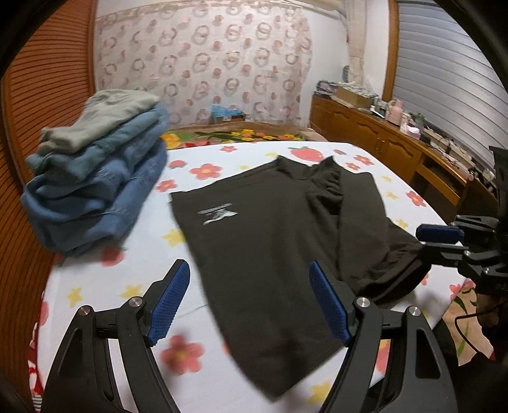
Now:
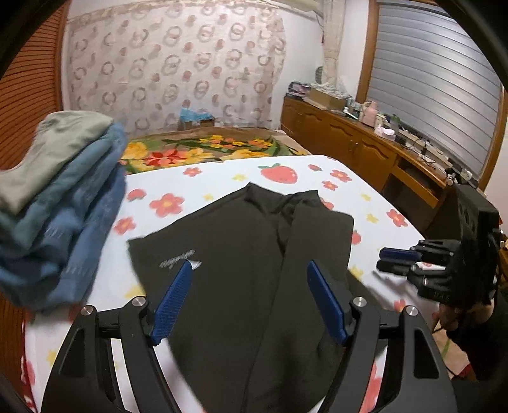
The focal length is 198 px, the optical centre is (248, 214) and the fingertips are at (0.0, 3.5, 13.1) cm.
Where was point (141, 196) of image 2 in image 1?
[182, 165]
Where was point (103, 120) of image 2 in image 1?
[152, 97]
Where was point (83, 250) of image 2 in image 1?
[128, 196]
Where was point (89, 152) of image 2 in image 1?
[142, 118]
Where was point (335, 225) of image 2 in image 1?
[362, 191]
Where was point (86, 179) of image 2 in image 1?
[137, 140]
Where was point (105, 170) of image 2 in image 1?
[152, 138]
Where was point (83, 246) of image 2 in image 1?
[129, 193]
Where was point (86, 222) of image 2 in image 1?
[133, 176]
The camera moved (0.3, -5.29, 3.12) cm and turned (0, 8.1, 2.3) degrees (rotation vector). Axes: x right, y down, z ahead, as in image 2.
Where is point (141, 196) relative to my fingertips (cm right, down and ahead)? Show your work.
Same point in image 1: (182, 165)
Lens distortion: large, but it has little effect on this depth
Without the rotation = (182, 165) rotated by (0, -8.1, -2.3) degrees = (147, 165)
Shift in y = 165 - 196 = -31 px
Pixels from centre = 165 - 214 = -49 px
Depth = (focal length * move down - pixels from centre * move ahead) / shift = (198 * (-5.29) - (-49) * 3.12) / (-31) = (-1047.42 - (-152.88)) / (-31) = -894.54 / (-31) = 28.9 cm
Right of the camera ~ -17.7 cm
Down from the camera ~ -3.0 cm
From the fingertips = (right, down, depth) - fingertips = (-17.7, -3.0, 28.9) - (0.0, 3.5, 13.1) = (-17.7, -6.5, 15.8) cm
Would closing now pinch that exact spot? no
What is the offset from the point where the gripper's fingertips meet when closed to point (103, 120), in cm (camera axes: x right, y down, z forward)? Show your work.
Same point in image 1: (152, 97)
Lens distortion: too large to triangulate
Estimated depth ~ 19.6 cm
Right of the camera ~ -20.2 cm
Down from the camera ~ -13.0 cm
From the fingertips = (right, down, depth) - fingertips = (-20.2, -13.0, 19.6) - (0.0, 3.5, 13.1) = (-20.2, -16.5, 6.5) cm
Would closing now pinch that exact spot? no
